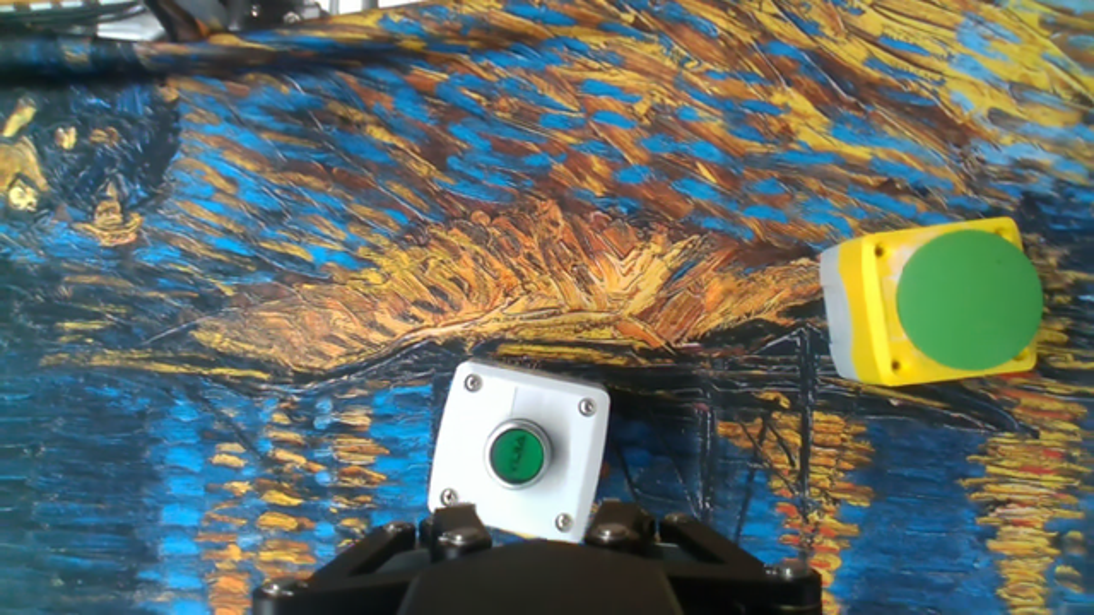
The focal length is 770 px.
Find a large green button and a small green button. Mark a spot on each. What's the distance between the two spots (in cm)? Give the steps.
Large green button: at (970, 301), depth: about 32.9 cm
Small green button: at (518, 453), depth: about 33.2 cm
Gap across the image: about 20.3 cm
Depth gap = 33.2 - 32.9 = 0.3 cm
Total distance = sqrt(gap across the image^2 + depth gap^2) = sqrt(20.3^2 + 0.3^2) = 20.3 cm
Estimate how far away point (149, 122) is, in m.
0.43
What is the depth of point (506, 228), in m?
0.42
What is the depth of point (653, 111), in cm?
42.3
